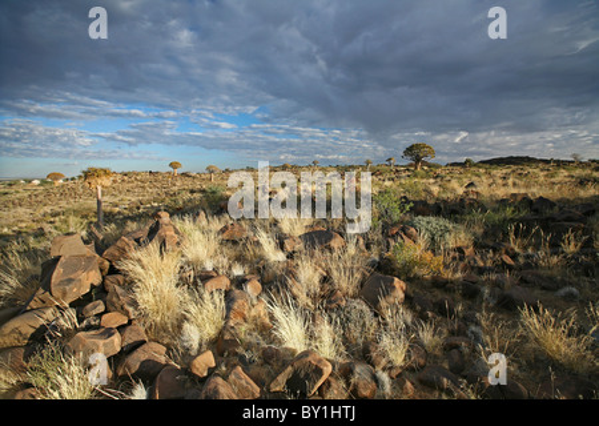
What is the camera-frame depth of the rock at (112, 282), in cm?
418.8
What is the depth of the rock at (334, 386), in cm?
244.9
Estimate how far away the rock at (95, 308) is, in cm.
345.5
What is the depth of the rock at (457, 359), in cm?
280.6
